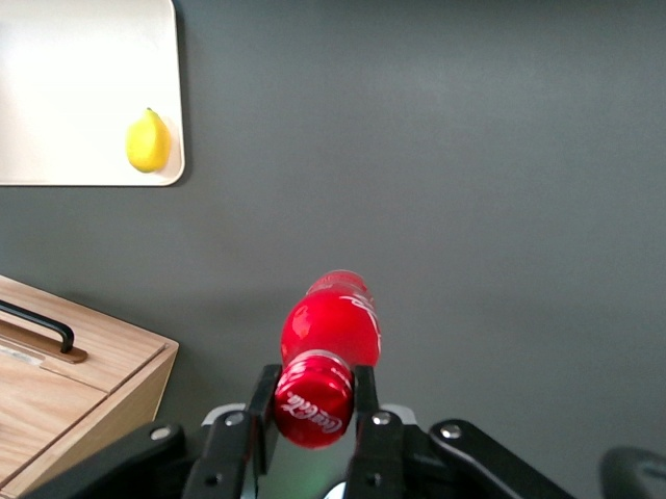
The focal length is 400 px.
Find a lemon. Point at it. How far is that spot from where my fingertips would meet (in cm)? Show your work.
Where the fingertips would meet: at (312, 387), depth ≈ 15.5 cm
Lemon: at (149, 137), depth ≈ 52.6 cm
Forward = object depth − fingertip depth = 52.6 − 15.5 = 37.1 cm
Right of the fingertips ≈ -23.9 cm
Down from the fingertips ≈ -20.2 cm
Total distance = √(forward² + right² + down²) = √(37.1² + (-23.9)² + (-20.2)²) = 48.5 cm
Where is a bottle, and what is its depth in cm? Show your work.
Position in the image: (331, 335)
Edge pixels: (281, 353), (374, 364)
Span in the image = √((374 − 281)² + (364 − 353)²) = 94 px
True span ≈ 4.3 cm
Distance from the camera = focal length × true span / span in the image = 400 × 4.3 / 94 = 18.3 cm
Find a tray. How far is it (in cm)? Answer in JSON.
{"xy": [86, 62], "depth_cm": 54.7}
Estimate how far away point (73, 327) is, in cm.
55.1
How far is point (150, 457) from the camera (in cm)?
9.7
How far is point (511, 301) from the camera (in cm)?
60.3
